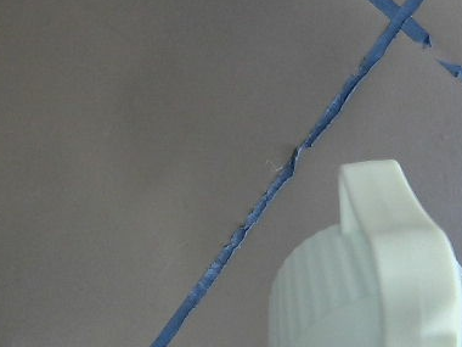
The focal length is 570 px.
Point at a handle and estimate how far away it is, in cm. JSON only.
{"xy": [416, 269], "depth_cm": 15.8}
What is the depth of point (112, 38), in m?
0.335
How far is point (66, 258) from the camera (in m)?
0.365
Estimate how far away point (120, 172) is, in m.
0.357
